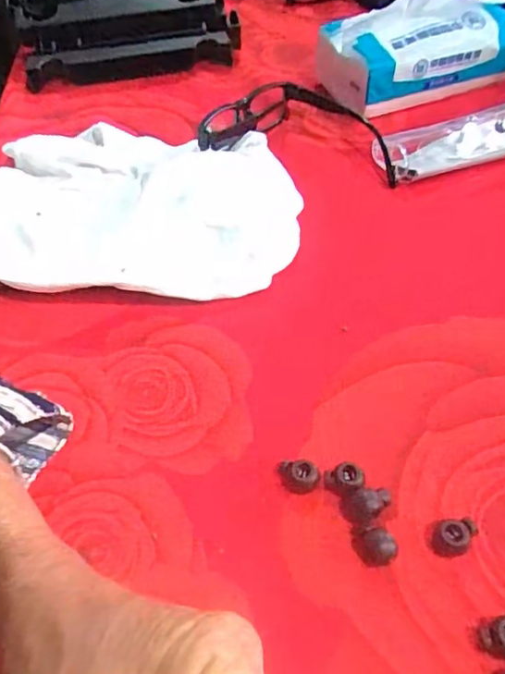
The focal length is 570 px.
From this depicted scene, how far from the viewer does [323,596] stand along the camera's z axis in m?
0.244

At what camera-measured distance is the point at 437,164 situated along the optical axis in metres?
0.418

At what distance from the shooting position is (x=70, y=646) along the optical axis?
0.172 metres

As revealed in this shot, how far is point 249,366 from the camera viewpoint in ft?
1.062

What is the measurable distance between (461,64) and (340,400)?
33.5 cm

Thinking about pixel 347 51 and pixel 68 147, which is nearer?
pixel 68 147

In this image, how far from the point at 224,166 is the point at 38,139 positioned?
0.481 ft

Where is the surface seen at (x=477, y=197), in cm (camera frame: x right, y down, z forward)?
(16.1, -10.0, 40.1)

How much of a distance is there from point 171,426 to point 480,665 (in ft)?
0.575

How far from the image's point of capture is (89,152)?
42.4 centimetres

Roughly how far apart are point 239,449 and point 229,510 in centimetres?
3.3

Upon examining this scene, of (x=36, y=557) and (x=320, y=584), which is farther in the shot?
(x=320, y=584)

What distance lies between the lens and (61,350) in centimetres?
34.0

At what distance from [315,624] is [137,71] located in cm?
50.9

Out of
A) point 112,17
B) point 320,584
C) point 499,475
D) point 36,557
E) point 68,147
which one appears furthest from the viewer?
point 112,17

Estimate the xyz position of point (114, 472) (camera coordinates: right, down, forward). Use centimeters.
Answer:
(-6.9, 6.8, 28.8)

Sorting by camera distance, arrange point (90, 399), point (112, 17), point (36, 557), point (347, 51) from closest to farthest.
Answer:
point (36, 557) < point (90, 399) < point (347, 51) < point (112, 17)

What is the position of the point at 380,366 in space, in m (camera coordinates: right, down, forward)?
(0.073, 0.017, 0.320)

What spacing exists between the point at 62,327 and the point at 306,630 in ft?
0.724

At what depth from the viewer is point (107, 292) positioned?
36.5 centimetres

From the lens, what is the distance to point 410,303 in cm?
34.7

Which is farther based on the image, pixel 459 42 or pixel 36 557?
pixel 459 42

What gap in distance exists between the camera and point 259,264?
359 mm
